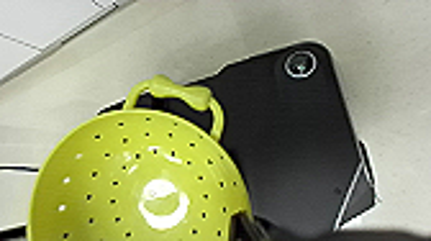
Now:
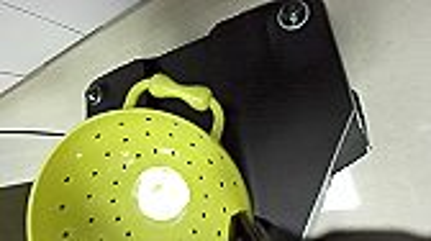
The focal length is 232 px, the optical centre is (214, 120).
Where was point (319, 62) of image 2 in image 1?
[326, 111]
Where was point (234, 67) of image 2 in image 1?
[242, 110]
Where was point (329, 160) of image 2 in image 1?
[337, 212]
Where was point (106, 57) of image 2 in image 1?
[115, 85]
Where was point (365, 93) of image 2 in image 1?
[371, 137]
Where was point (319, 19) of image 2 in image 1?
[326, 69]
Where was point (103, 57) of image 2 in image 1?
[113, 85]
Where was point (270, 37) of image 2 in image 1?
[278, 83]
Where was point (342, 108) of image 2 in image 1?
[349, 160]
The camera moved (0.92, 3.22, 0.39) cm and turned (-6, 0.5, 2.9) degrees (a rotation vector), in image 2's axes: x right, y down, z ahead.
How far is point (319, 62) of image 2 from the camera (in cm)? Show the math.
In image 1: (326, 111)
Lens distortion: small
Corrected for the turn = (326, 111) rotated by (6, -0.5, -2.9) degrees = (323, 81)
Parallax in y = 81 - 62 = 19 px
Pixels from centre = 81 - 120 = -39 px
Depth = (focal length × move down - pixels from centre × move ahead) / parallax = (232 × 3.22 - (-39) × 0.39) / 19 = (747.04 - (-15.21)) / 19 = 762.25 / 19 = 40.1 cm
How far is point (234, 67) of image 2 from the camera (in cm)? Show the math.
In image 1: (242, 110)
Lens distortion: small
Corrected for the turn = (242, 110) rotated by (6, -0.5, -2.9) degrees = (239, 84)
Parallax in y = 84 - 67 = 17 px
Pixels from centre = 84 - 120 = -36 px
Depth = (focal length × move down - pixels from centre × move ahead) / parallax = (232 × 3.22 - (-36) × 0.39) / 17 = (747.04 - (-14.04)) / 17 = 761.08 / 17 = 44.8 cm
